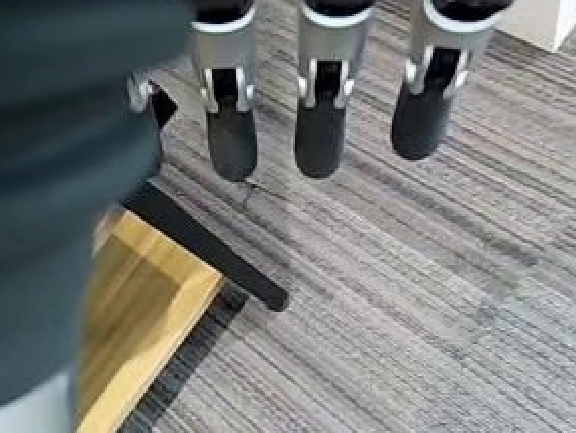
Q: In this picture, how far from the camera is pixel column 425, row 247 (centimeters)? Number only.
A: 66.4
Q: What is the distance between the camera and pixel column 176, row 136 (centimeters)? Number only.
A: 79.1
Q: Pixel column 104, row 203 is how far from the camera (centimeters)? Number only.
A: 5.3
Q: From the camera, how far is pixel column 87, row 349 (centimeters)? Number only.
A: 58.1
